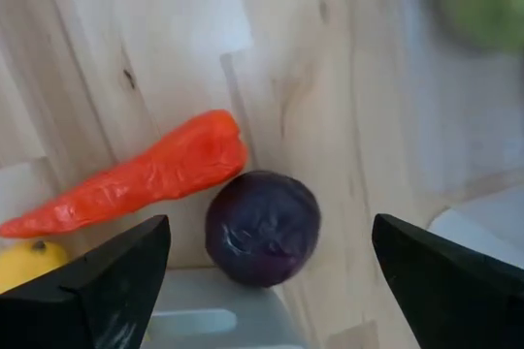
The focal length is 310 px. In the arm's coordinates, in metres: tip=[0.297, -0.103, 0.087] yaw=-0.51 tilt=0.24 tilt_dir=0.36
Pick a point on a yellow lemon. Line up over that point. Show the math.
Yellow lemon: pixel (20, 267)
Where the gripper would land: (248, 197)
Offset right in the image ≈ -0.114 m
Offset up in the image ≈ -0.036 m
Image right, in the arm's axes = (cos(yaw), sin(yaw)) = (cos(-0.51), sin(-0.51)) = (0.873, -0.488)
Image up, in the arm's axes = (-sin(yaw), cos(yaw)) = (0.488, 0.873)
Move = offset right · image right + offset up · image up = -0.114 · (0.873, -0.488) + (-0.036) · (0.488, 0.873) = (-0.117, 0.024) m
Goal = tip + move = (0.297, -0.103) + (-0.117, 0.024) = (0.180, -0.079) m
Distance to move = √((-0.117)² + 0.024²) = 0.119 m
Lined up before the move (within 0.02 m)? 0.119 ≥ 0.02, so no
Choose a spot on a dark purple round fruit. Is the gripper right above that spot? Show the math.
Dark purple round fruit: pixel (262, 228)
Where the gripper would land: (248, 197)
Offset right in the image ≈ 0.006 m
Offset up in the image ≈ -0.014 m
Image right, in the arm's axes = (cos(yaw), sin(yaw)) = (cos(-0.51), sin(-0.51)) = (0.873, -0.488)
Image up, in the arm's axes = (-sin(yaw), cos(yaw)) = (0.488, 0.873)
Move = offset right · image right + offset up · image up = 0.006 · (0.873, -0.488) + (-0.014) · (0.488, 0.873) = (-0.002, -0.015) m
Goal = tip + move = (0.297, -0.103) + (-0.002, -0.015) = (0.295, -0.118) m
Distance to move = √((-0.002)² + (-0.015)²) = 0.015 m
Lined up (within 0.02 m)? 0.015 < 0.02, so yes
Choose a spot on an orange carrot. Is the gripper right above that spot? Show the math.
Orange carrot: pixel (131, 174)
Where the gripper would land: (248, 197)
Offset right in the image ≈ -0.058 m
Offset up in the image ≈ 0.010 m
Image right, in the arm's axes = (cos(yaw), sin(yaw)) = (cos(-0.51), sin(-0.51)) = (0.873, -0.488)
Image up, in the arm's axes = (-sin(yaw), cos(yaw)) = (0.488, 0.873)
Move = offset right · image right + offset up · image up = -0.058 · (0.873, -0.488) + 0.010 · (0.488, 0.873) = (-0.046, 0.037) m
Goal = tip + move = (0.297, -0.103) + (-0.046, 0.037) = (0.251, -0.066) m
Distance to move = √((-0.046)² + 0.037²) = 0.059 m
Lined up (within 0.02 m)? 0.059 ≥ 0.02, so no
